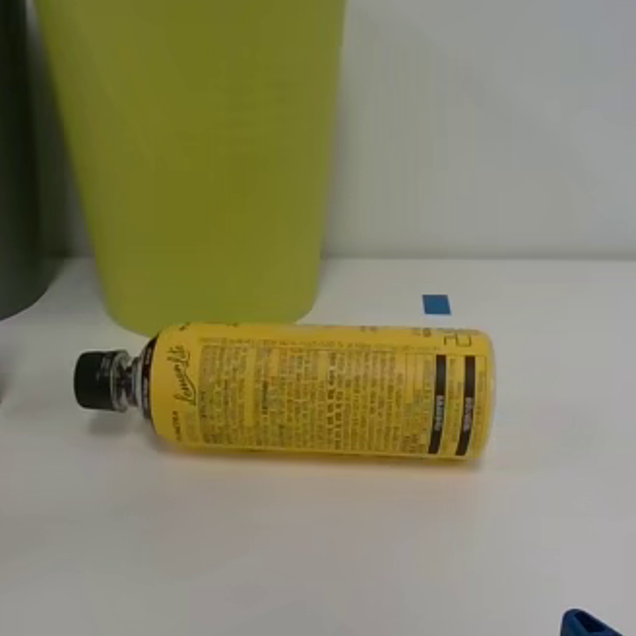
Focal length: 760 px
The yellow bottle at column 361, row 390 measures 6.1 centimetres across.
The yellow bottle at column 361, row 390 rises 6.5 centimetres from the work surface.
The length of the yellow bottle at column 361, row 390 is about 20.6 centimetres.
